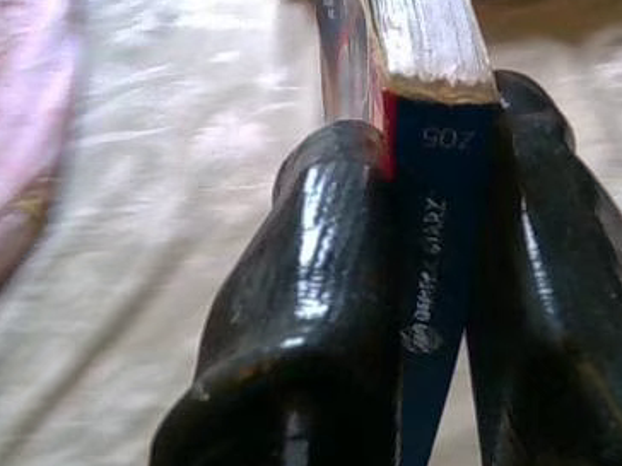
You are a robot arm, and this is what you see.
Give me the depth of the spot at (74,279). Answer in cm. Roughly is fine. The spot at (74,279) sits about 61 centimeters away.
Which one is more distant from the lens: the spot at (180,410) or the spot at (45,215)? The spot at (45,215) is more distant.
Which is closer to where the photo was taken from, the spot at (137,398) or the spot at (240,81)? the spot at (137,398)
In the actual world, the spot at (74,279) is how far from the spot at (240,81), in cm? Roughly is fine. Looks like 28 centimeters.
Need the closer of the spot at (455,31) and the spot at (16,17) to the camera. Pretty sure it's the spot at (455,31).
